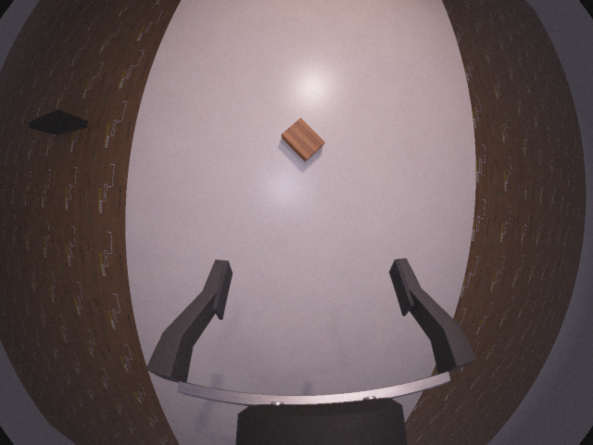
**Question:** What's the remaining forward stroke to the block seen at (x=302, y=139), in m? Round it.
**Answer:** 0.21

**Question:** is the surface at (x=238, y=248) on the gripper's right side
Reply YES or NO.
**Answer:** NO.

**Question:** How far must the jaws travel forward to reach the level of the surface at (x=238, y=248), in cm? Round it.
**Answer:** 13

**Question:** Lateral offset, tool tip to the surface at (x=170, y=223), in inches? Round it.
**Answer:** left 8

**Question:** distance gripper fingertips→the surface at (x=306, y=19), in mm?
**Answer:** 418

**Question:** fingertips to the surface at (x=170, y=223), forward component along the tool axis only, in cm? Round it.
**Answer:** 14

